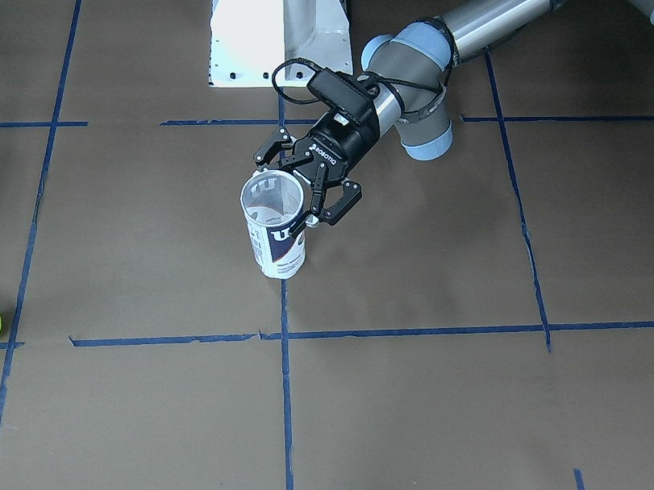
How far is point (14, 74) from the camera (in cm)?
101.4
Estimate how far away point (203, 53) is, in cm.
105.6
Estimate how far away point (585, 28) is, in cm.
112.4
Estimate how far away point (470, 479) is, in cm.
76.1
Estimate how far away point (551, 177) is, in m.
0.974
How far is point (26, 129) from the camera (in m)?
0.967
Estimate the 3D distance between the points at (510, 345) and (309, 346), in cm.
30.6
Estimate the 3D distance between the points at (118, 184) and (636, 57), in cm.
101.5
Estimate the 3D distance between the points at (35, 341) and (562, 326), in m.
0.793
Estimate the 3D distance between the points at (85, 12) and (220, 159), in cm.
43.5
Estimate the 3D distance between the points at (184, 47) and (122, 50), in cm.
11.6
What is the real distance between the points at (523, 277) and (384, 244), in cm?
22.8
